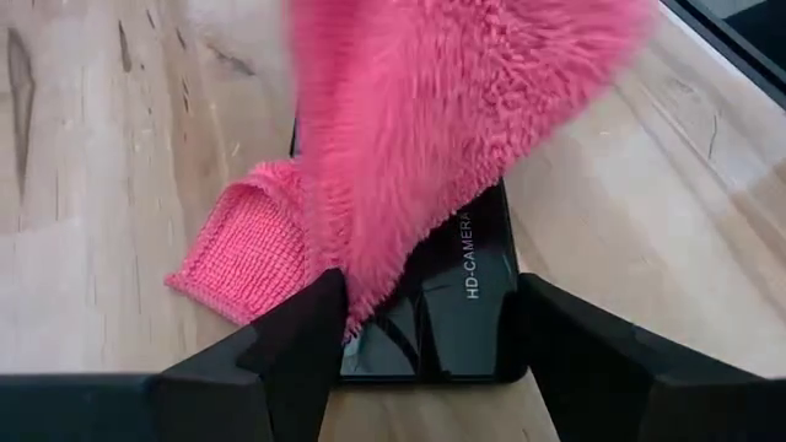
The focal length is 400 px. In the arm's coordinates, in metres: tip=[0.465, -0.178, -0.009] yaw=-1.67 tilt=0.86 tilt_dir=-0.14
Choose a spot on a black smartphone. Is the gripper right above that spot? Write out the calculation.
Black smartphone: at (455, 295)
Spot straight below the gripper: (433, 294)
Offset right in the image ≈ 0.006 m
Offset up in the image ≈ 0.000 m
Image right, in the arm's axes = (cos(yaw), sin(yaw)) = (cos(-1.67), sin(-1.67)) = (-0.099, -0.995)
Image up, in the arm's axes = (-sin(yaw), cos(yaw)) = (0.995, -0.099)
Move = offset right × image right + offset up × image up = 0.006 × (-0.099, -0.995) + 0.000 × (0.995, -0.099) = (-0.001, -0.006) m
Goal = tip + move = (0.465, -0.178) + (-0.001, -0.006) = (0.464, -0.184) m
Distance to move = √((-0.001)² + (-0.006)²) = 0.006 m
Lined up (within 0.02 m)? 0.006 < 0.02, so yes
